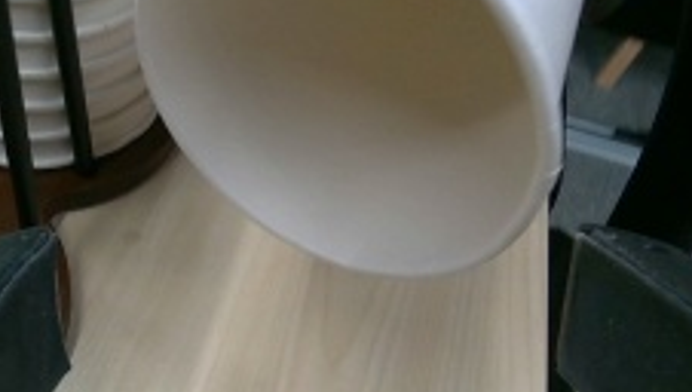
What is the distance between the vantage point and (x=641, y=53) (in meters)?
1.800

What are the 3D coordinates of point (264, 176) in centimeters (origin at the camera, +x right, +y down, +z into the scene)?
(-1.9, -0.4, 15.0)

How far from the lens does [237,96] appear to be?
0.143 m

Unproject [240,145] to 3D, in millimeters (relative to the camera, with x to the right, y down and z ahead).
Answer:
(-24, -11, 148)

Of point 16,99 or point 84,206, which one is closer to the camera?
point 16,99

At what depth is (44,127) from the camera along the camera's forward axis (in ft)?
0.686

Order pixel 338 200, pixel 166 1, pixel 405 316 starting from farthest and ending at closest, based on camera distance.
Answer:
pixel 405 316
pixel 338 200
pixel 166 1

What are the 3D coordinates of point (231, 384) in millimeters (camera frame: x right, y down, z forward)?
(-36, 59, 203)

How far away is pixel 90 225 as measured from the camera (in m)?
0.227

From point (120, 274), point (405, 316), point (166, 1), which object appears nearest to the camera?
point (166, 1)

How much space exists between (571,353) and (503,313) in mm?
156

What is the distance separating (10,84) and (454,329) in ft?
0.545

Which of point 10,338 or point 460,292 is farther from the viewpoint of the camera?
point 460,292

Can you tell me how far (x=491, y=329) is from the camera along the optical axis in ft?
0.806

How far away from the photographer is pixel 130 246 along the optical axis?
0.226m

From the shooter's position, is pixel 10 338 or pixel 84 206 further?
pixel 84 206

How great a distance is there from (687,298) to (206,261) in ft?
0.571

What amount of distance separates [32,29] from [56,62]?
1.4 centimetres

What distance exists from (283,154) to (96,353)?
99 millimetres

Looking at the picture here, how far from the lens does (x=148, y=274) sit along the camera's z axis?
221mm

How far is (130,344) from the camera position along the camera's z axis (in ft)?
0.663

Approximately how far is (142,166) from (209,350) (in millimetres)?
74

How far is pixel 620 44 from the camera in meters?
1.653
